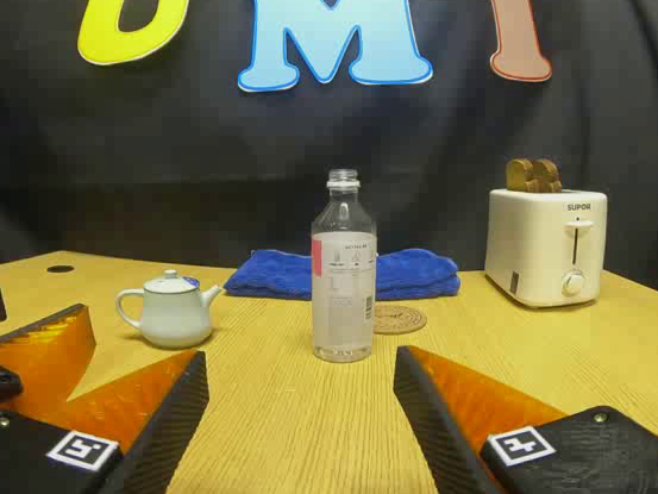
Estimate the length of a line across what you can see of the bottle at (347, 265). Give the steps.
Real span ≈ 5.4 cm
Edges: (312, 265), (376, 265)
Span in the image = 376 − 312 = 64 px
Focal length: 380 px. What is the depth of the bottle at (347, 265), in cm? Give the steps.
Depth = focal length × real span / span in the image = 380 × 5.4 / 64 = 32.1 cm
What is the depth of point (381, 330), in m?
0.374
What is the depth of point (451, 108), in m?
0.601
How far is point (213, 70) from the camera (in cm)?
65.0
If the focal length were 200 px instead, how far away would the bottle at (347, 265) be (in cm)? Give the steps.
Depth = focal length × real span / span in the image = 200 × 5.4 / 64 = 16.9 cm
